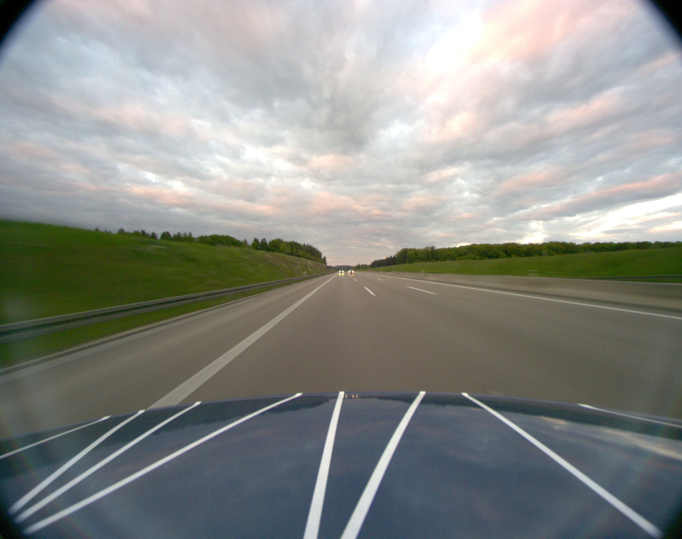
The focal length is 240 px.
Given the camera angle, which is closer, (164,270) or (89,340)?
(89,340)

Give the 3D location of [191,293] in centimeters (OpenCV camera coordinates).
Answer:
(-874, 125, 1389)

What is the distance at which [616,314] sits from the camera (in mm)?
7605

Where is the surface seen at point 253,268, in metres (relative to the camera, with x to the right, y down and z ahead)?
(-10.80, -0.47, 29.21)

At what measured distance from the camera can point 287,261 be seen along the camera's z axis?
2173 inches

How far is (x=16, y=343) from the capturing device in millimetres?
4027

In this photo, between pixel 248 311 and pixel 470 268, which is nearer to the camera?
pixel 248 311

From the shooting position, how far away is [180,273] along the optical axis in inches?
608

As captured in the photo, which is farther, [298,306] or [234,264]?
[234,264]

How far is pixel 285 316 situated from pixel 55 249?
10.3 m

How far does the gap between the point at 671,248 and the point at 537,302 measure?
3182 cm

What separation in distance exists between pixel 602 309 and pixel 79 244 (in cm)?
2207

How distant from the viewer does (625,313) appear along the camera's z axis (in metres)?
7.66

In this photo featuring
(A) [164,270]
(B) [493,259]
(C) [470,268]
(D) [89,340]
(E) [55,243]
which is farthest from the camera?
(C) [470,268]

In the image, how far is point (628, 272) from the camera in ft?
88.9

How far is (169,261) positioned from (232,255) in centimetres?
1303

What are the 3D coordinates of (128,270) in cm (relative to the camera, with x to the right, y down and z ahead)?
(-1073, -6, 1202)

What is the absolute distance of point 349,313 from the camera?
9.06 m

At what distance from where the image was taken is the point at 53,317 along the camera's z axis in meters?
7.22

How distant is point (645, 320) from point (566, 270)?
37153 mm

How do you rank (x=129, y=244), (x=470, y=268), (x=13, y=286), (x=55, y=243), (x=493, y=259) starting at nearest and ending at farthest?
(x=13, y=286) → (x=55, y=243) → (x=129, y=244) → (x=493, y=259) → (x=470, y=268)

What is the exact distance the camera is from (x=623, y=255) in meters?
29.9

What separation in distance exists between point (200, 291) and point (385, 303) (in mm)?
11545
